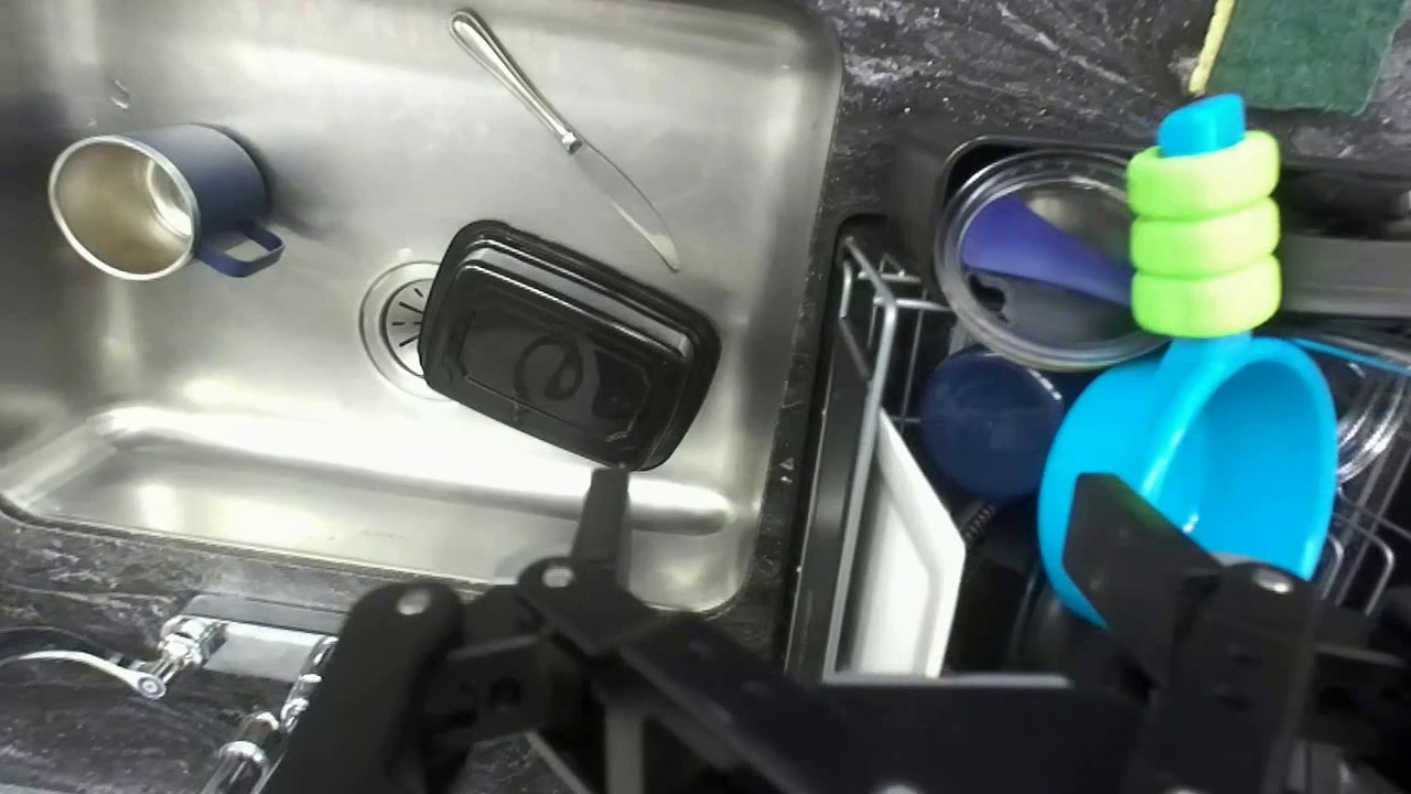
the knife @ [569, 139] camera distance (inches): 22.2
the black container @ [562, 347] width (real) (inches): 5.6
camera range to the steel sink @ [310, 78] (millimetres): 557
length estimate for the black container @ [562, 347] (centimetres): 21.2
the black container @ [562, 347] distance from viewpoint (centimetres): 59.1
